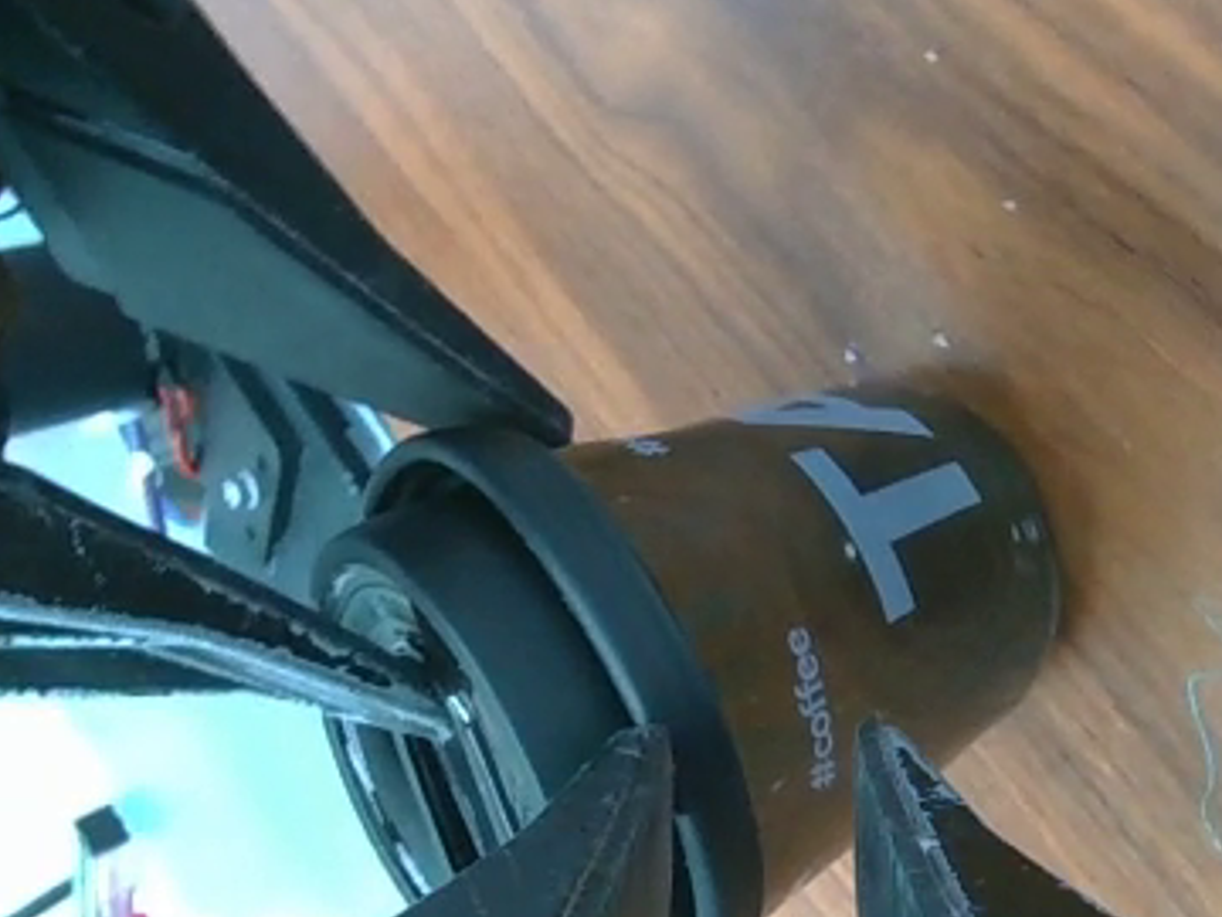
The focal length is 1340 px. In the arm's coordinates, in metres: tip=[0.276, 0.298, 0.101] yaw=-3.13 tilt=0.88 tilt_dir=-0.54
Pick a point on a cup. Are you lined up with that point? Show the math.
Cup: at (897, 579)
Spot straight below the gripper: (1182, 514)
Gap right in the picture ≈ -0.017 m
Gap up in the picture ≈ 0.000 m
Picture right, in the arm's axes = (cos(yaw), sin(yaw)) = (cos(-3.13), sin(-3.13)) = (-1.000, -0.012)
Picture up, in the arm's axes = (-sin(yaw), cos(yaw)) = (0.012, -1.000)
Move = gap right · picture right + gap up · picture up = -0.017 · (-1.000, -0.012) + 0.000 · (0.012, -1.000) = (0.017, 0.000) m
Target = tip + move = (0.276, 0.298) + (0.017, 0.000) = (0.293, 0.298) m
Length of the move = √(0.017² + 0.000²) = 0.017 m
Lined up (within 0.02 m)? 0.017 < 0.02, so yes
